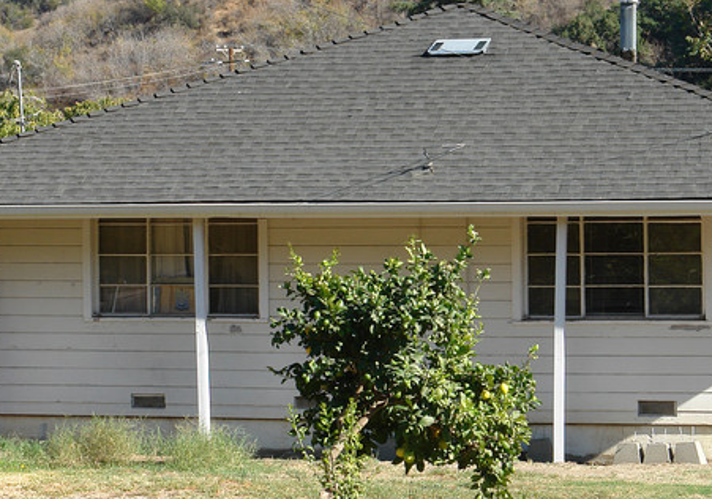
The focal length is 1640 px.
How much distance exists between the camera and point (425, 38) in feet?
64.5

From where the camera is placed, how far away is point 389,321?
34.9ft

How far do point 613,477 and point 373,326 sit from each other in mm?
4731

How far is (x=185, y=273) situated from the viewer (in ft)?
56.9

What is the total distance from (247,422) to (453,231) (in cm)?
293

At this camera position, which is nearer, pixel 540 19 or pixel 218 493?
pixel 218 493

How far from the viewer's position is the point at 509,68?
1854 centimetres

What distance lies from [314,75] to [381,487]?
262 inches

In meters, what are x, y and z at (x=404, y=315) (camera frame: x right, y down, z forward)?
(0.32, 0.42, 10.58)

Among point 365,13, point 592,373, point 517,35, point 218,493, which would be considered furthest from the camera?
point 365,13

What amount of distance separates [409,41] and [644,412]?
582 cm

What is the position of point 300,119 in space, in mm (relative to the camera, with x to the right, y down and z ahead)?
(-598, -1423, 18048)

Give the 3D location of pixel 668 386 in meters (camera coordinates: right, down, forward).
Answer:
(3.10, 1.35, 16.06)

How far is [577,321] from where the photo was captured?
1636 cm

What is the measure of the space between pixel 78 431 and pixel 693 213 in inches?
254

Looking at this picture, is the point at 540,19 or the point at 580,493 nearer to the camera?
the point at 580,493

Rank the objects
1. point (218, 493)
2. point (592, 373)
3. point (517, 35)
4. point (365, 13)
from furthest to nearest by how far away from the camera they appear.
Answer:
1. point (365, 13)
2. point (517, 35)
3. point (592, 373)
4. point (218, 493)

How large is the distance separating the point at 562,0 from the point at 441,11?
4331 cm

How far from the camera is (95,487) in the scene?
13819 millimetres

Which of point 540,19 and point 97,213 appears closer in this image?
point 97,213

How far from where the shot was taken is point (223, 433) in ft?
54.3

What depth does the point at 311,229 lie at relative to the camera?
56.0 ft

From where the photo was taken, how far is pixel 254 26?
2390 inches
